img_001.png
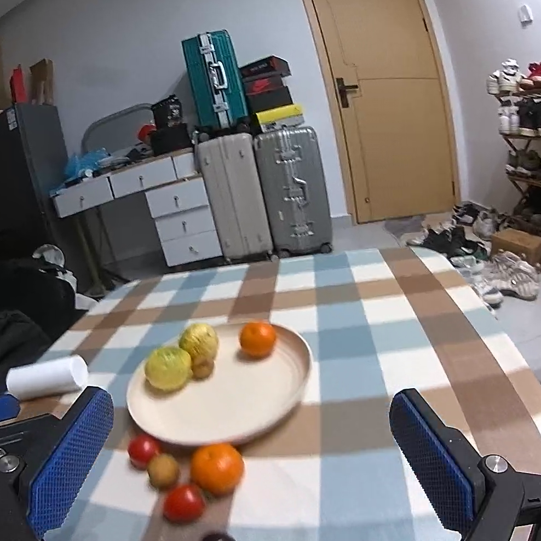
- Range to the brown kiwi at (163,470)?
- Roughly 250 millimetres from the viewpoint.
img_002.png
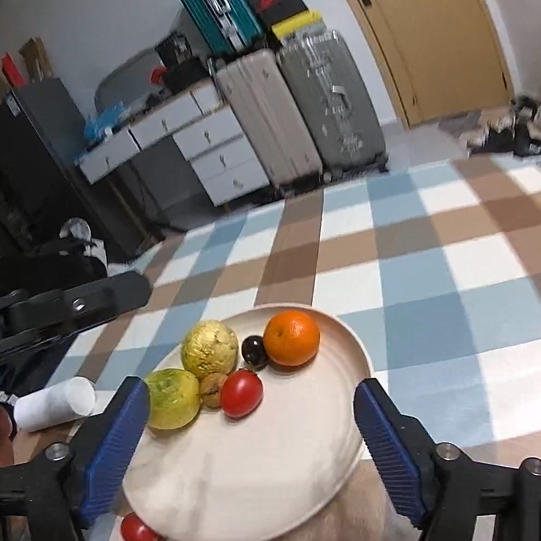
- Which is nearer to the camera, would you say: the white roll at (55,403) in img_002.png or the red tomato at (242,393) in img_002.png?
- The closer one is the red tomato.
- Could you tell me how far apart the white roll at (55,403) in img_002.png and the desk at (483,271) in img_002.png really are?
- That's roughly 452 millimetres.
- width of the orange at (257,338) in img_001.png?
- I'd say 44 millimetres.
